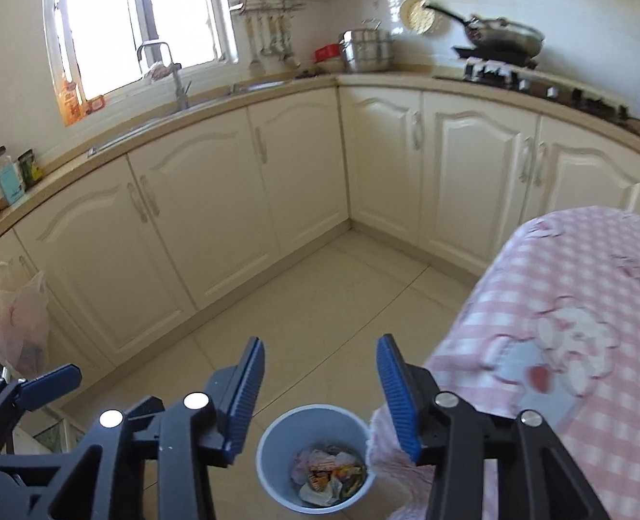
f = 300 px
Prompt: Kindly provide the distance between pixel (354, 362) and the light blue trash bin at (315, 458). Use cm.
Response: 36.6

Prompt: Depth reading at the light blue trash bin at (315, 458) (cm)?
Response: 64.7

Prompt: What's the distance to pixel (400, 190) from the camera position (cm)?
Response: 116.0

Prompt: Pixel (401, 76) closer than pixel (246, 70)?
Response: yes

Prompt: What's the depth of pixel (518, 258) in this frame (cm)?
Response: 22.6

